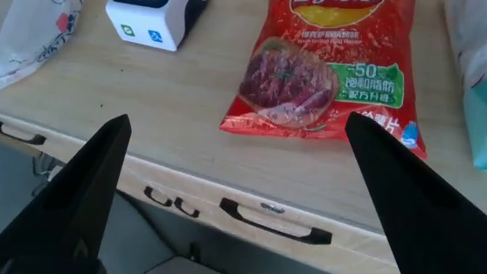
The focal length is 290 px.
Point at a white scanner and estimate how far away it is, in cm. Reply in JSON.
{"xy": [159, 9], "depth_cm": 33.2}
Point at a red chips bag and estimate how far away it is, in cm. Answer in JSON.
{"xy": [324, 56], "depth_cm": 24.9}
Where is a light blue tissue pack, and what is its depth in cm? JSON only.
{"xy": [478, 73], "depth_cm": 23.5}
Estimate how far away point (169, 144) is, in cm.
32.9
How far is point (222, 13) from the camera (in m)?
0.39
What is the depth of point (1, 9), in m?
0.39
